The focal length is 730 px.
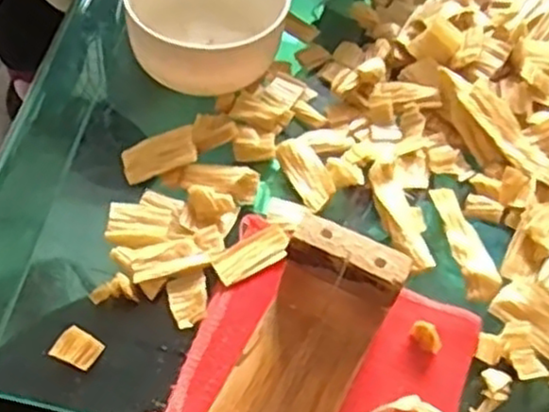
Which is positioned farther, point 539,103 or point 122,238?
point 539,103

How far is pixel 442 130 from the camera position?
0.515m

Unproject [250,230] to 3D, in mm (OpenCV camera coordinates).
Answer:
(-15, 16, 457)

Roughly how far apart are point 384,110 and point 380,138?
22 mm

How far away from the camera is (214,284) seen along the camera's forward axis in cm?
43.0

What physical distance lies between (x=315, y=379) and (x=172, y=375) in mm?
80

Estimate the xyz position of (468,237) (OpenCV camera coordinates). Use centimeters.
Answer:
(12.1, 2.1, 46.7)

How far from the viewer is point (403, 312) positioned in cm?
43.3

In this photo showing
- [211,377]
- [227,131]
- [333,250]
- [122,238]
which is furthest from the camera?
[227,131]

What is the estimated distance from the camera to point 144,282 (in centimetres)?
42.2

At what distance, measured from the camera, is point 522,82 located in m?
0.530

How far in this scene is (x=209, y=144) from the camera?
488 millimetres

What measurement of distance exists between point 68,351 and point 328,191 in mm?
191

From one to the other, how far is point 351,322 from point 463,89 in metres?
0.193

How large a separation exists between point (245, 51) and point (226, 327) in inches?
7.45

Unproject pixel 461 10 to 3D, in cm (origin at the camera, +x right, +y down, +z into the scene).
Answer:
(13.7, -14.2, 55.8)

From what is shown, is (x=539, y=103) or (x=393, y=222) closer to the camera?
(x=393, y=222)

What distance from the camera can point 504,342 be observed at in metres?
0.425

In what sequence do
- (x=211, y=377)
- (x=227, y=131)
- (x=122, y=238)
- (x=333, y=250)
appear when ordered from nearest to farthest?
1. (x=333, y=250)
2. (x=211, y=377)
3. (x=122, y=238)
4. (x=227, y=131)

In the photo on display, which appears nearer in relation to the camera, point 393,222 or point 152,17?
point 393,222

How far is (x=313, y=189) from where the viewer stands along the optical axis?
1.563 ft

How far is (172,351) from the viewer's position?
0.409 metres

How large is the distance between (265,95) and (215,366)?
0.671ft
